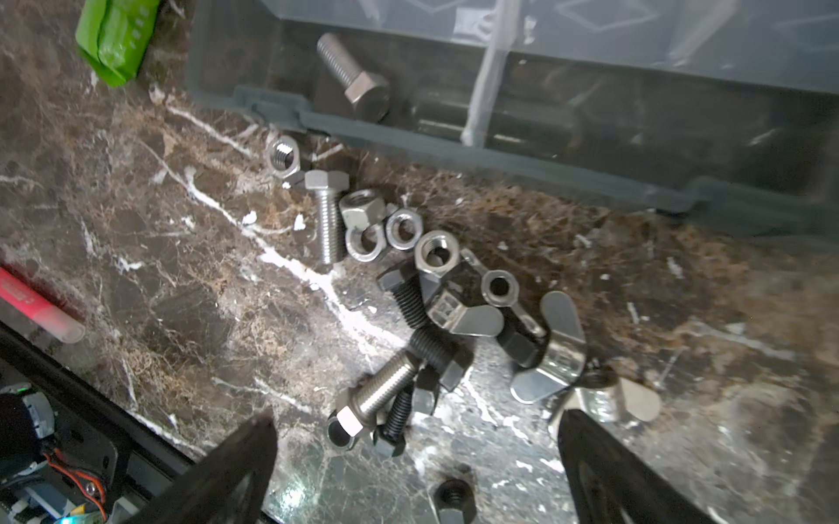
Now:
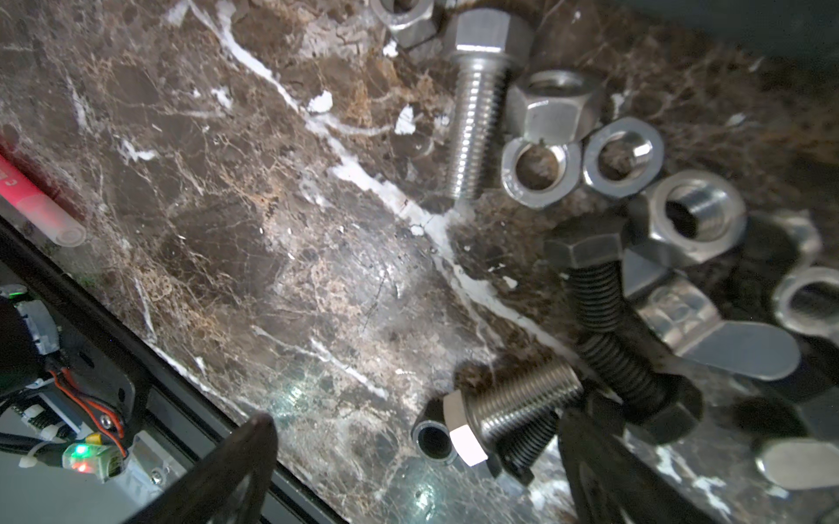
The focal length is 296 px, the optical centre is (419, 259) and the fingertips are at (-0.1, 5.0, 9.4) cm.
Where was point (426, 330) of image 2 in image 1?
[329, 353]
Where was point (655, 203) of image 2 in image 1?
[417, 250]
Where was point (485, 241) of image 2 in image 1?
[354, 286]
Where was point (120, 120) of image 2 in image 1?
[118, 244]
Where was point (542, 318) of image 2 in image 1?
[395, 329]
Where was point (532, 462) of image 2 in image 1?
[404, 432]
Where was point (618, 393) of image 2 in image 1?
[431, 363]
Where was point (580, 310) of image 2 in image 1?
[405, 317]
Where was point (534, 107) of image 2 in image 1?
[347, 211]
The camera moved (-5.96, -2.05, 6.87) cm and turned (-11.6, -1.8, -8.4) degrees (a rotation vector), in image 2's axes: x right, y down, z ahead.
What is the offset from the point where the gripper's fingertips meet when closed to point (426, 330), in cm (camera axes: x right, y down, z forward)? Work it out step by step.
In image 1: (329, 353)
Lens distortion: small
Without the rotation = (329, 353) rotated by (11.6, 1.8, 8.4) degrees = (334, 277)
Shift in x = 334 − 426 = -92 px
Pixels from centre = 334 − 419 = -85 px
Depth = (focal length × move right − pixels from centre × move ahead) / shift = (296 × (-5.96) − (-85) × 6.87) / (-92) = (-1764.16 − (-583.95)) / (-92) = -1180.21 / (-92) = 12.8 cm
Right of the camera ≈ 0.3 cm
Down from the camera ≈ 2.9 cm
Offset = (right, down, depth) − fingertips = (0.3, 2.9, 12.8) − (-0.1, 5.0, 9.4) = (0.4, -2.1, 3.4) cm
Between the fingers? no
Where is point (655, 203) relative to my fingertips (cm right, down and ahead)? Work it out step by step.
In image 1: (417, 250)
Lens distortion: small
Without the rotation = (417, 250) rotated by (11.6, 1.8, 8.4) degrees = (432, 189)
Shift in x = 432 − 655 = -223 px
Pixels from centre = 432 − 419 = 13 px
Depth = (focal length × move right − pixels from centre × move ahead) / shift = (296 × (-5.96) − 13 × 6.87) / (-223) = (-1764.16 − 89.31) / (-223) = -1853.47 / (-223) = 8.3 cm
Right of the camera = (x − centre x) × depth / focal length = (655 − 419) × 8.3 / 296 = 6.6 cm
Down from the camera = (y − centre y) × depth / focal length = (203 − 259) × 8.3 / 296 = -1.6 cm
Offset = (right, down, depth) − fingertips = (6.6, -1.6, 8.3) − (-0.1, 5.0, 9.4) = (6.7, -6.6, -1.1) cm
Between the fingers? no
